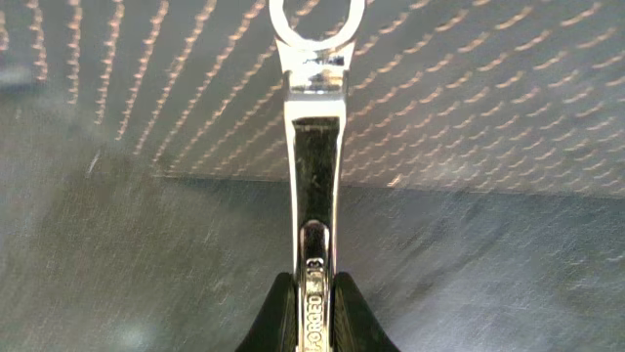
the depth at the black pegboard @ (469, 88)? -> Approximately 17.9 cm
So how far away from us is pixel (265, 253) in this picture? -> Approximately 30.4 cm
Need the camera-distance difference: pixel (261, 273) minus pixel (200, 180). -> Approximately -4.8 cm
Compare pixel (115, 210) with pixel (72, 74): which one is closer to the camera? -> Pixel (72, 74)
